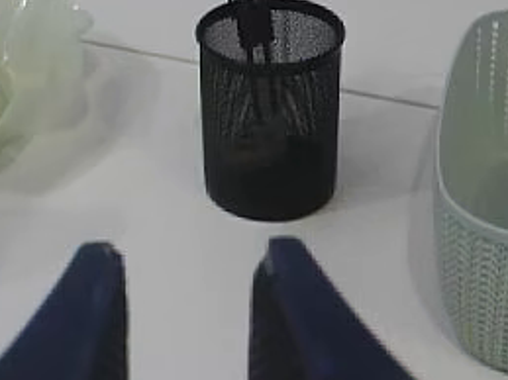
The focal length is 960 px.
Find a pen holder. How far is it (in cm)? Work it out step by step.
Position in the image: (271, 104)
Opposite edges: (270, 0), (270, 220)
Span in pixels = 220 - 0 = 220 px
Real span: about 12.8 cm
Distance from the camera = focal length * real span / span in pixels = 960 * 12.8 / 220 = 55.9 cm
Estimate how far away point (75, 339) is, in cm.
9.1
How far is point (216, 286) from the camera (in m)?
0.508
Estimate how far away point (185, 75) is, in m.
0.697
